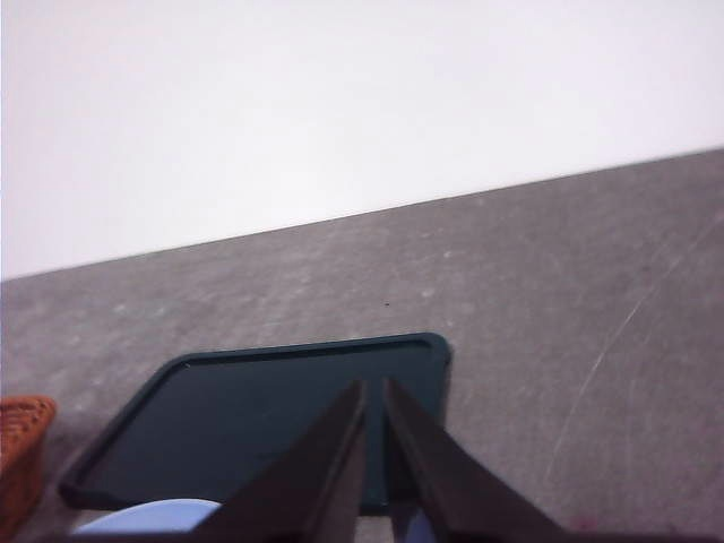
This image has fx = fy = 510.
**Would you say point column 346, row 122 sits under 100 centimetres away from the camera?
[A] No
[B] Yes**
[B] Yes

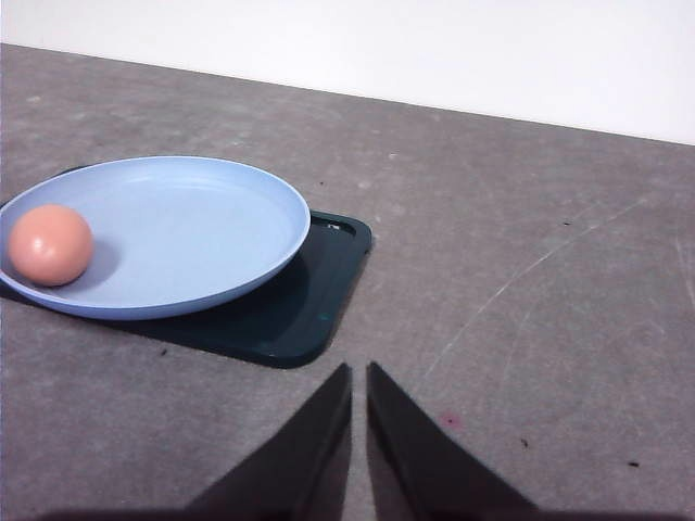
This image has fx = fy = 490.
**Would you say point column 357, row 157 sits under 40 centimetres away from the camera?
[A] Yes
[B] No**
[B] No

